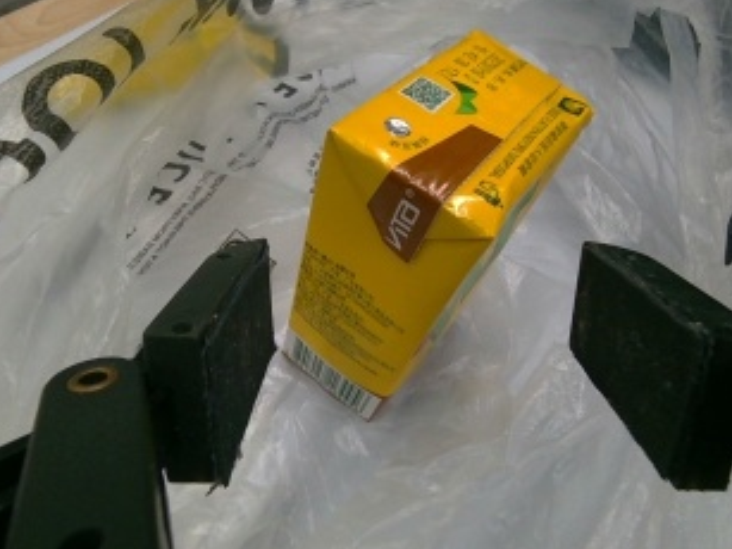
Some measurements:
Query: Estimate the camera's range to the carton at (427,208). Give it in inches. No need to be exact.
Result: 4 inches
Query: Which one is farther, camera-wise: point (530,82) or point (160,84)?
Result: point (160,84)
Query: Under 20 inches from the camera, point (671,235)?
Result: yes
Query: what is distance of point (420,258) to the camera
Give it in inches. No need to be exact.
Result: 4 inches
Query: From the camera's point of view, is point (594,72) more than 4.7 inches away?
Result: yes
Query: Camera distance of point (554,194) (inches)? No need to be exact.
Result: 10 inches
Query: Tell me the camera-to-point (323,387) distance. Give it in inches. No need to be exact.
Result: 7 inches
